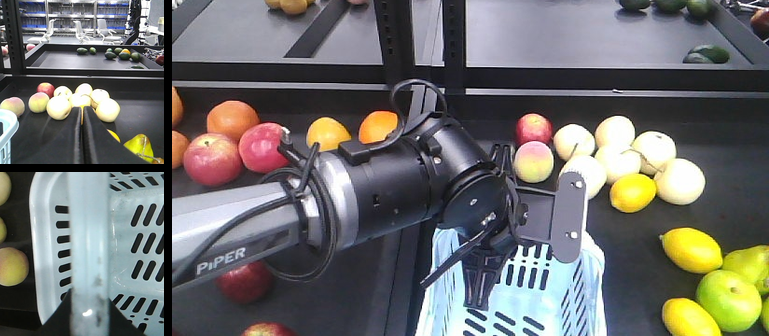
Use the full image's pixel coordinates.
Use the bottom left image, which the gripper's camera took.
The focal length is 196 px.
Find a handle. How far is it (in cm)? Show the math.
Pixel: (86, 225)
Opposite edges: (71, 261), (108, 261)
Span in the image = 108 - 71 = 37 px
Actual span ≈ 1.3 cm
Distance from the camera = focal length × actual span / span in the image = 196 × 1.3 / 37 = 6.9 cm
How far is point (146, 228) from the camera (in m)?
0.29
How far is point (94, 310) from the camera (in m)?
0.07
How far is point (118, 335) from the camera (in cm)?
7.0
